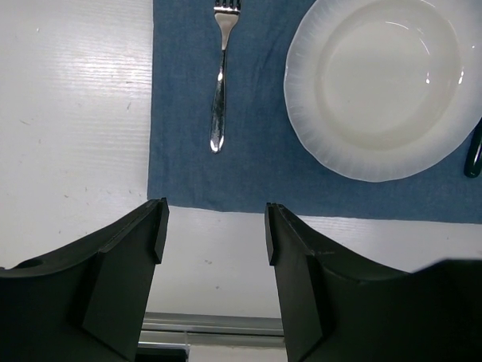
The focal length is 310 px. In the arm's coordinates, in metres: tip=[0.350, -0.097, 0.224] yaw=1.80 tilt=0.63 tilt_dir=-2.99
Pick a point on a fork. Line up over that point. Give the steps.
Fork: pixel (228, 2)
Going straight down, the gripper lands at: (213, 141)
Offset right in the image: about 0.016 m
Offset up in the image: about 0.141 m
Image right, in the arm's axes = (cos(yaw), sin(yaw)) = (cos(1.80), sin(1.80)) = (-0.227, 0.974)
Image up, in the arm's axes = (-sin(yaw), cos(yaw)) = (-0.974, -0.227)
Move = offset right * image right + offset up * image up = 0.016 * (-0.227, 0.974) + 0.141 * (-0.974, -0.227) = (-0.141, -0.016) m
Goal = tip + move = (0.350, -0.097) + (-0.141, -0.016) = (0.209, -0.113) m
Distance to move = sqrt((-0.141)^2 + (-0.016)^2) = 0.142 m
Lined up before the move (within 0.02 m)? 0.142 >= 0.02, so no
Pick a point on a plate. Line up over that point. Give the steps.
Plate: pixel (383, 66)
Going straight down, the gripper lands at: (213, 141)
Offset right in the image: about 0.181 m
Offset up in the image: about 0.081 m
Image right, in the arm's axes = (cos(yaw), sin(yaw)) = (cos(1.80), sin(1.80)) = (-0.227, 0.974)
Image up, in the arm's axes = (-sin(yaw), cos(yaw)) = (-0.974, -0.227)
Move = offset right * image right + offset up * image up = 0.181 * (-0.227, 0.974) + 0.081 * (-0.974, -0.227) = (-0.120, 0.158) m
Goal = tip + move = (0.350, -0.097) + (-0.120, 0.158) = (0.230, 0.061) m
Distance to move = sqrt((-0.120)^2 + 0.158^2) = 0.198 m
Lined up before the move (within 0.02 m)? 0.198 >= 0.02, so no
